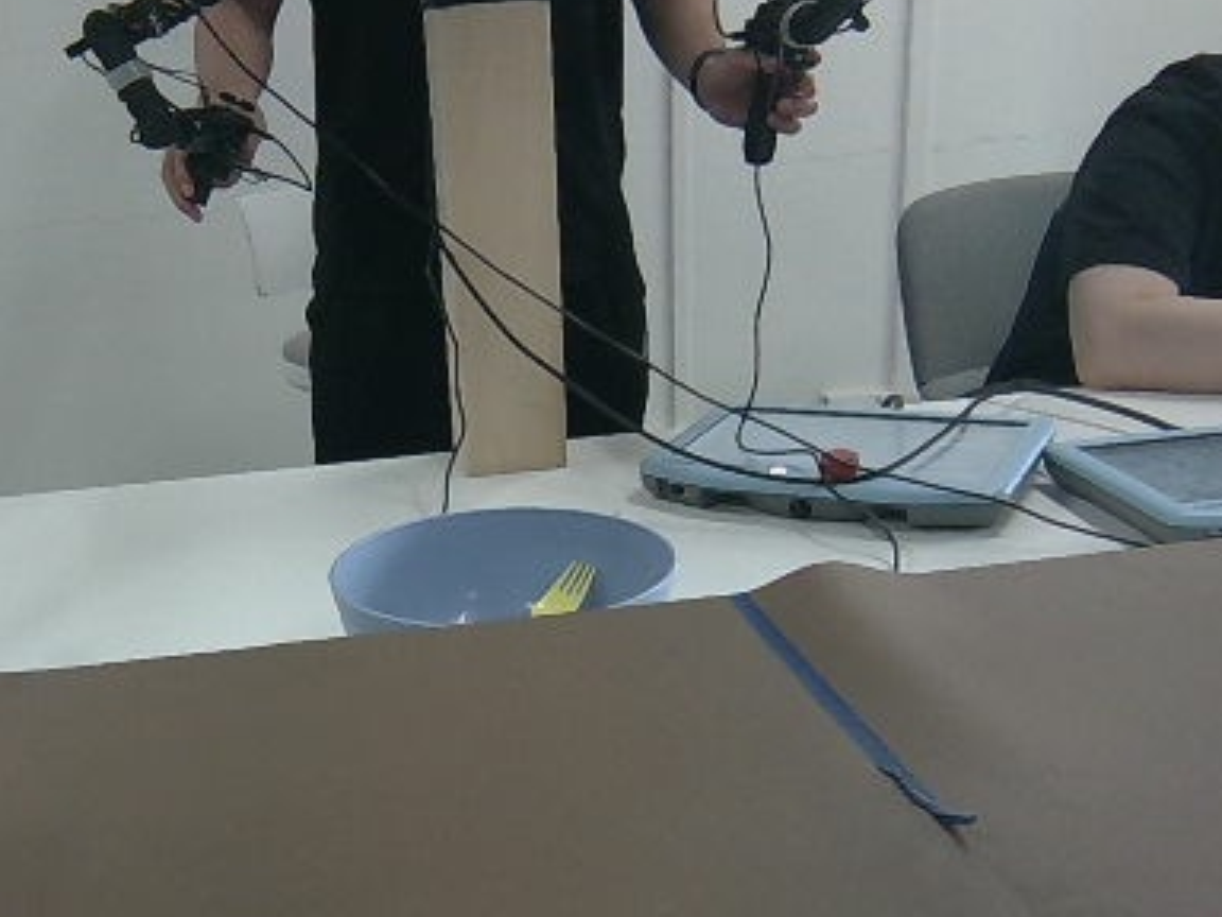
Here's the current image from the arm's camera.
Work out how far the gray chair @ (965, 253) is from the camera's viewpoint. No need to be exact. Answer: 1886 millimetres
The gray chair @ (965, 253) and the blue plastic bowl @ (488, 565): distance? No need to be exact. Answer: 1250 millimetres
